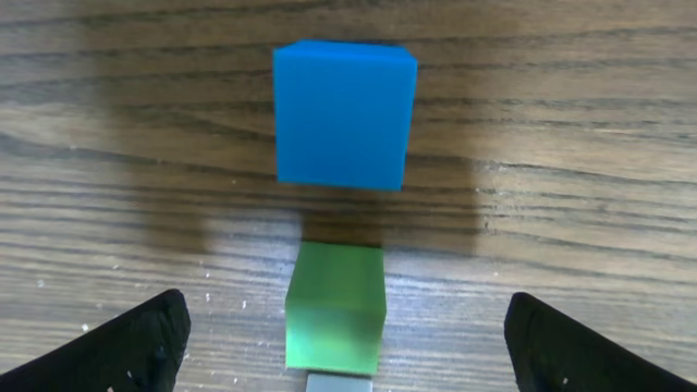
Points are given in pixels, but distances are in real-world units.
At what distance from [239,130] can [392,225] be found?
53 millimetres

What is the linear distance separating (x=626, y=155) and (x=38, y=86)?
0.536ft

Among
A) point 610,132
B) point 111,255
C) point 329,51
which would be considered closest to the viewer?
point 329,51

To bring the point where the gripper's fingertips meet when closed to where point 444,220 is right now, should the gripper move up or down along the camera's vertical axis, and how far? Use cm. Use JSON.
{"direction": "up", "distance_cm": 2.4}

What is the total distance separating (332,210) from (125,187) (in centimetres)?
6.4

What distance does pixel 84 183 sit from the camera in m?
0.108

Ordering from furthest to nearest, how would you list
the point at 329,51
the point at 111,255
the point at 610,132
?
the point at 111,255 → the point at 610,132 → the point at 329,51

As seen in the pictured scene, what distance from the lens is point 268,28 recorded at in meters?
0.088

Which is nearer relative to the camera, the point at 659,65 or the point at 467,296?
the point at 659,65

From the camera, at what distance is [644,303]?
0.394ft

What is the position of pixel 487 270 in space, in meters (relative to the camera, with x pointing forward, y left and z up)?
(0.116, -0.046, -0.023)

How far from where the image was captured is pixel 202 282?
0.406ft

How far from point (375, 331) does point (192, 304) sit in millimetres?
72

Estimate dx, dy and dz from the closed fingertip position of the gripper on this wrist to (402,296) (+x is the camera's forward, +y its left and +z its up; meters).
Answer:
(0.023, -0.019, -0.003)

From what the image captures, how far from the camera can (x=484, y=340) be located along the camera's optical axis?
0.130 m

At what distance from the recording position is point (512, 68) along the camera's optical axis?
3.49 inches

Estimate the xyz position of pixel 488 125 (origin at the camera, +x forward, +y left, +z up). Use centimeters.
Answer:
(9.5, -3.8, 2.0)

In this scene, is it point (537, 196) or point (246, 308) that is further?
point (246, 308)

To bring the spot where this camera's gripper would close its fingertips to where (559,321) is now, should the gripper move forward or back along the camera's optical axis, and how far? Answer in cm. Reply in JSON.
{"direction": "back", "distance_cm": 2.3}

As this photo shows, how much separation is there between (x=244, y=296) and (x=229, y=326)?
16mm

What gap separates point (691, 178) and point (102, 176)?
171mm

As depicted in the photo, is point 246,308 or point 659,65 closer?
point 659,65

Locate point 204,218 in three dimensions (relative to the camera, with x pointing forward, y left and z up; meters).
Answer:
(0.112, 0.045, -0.006)

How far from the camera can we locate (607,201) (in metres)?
0.104

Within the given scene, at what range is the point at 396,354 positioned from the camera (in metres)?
0.135

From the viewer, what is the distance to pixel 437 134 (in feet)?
0.318

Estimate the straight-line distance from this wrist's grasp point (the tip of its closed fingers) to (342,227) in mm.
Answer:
25
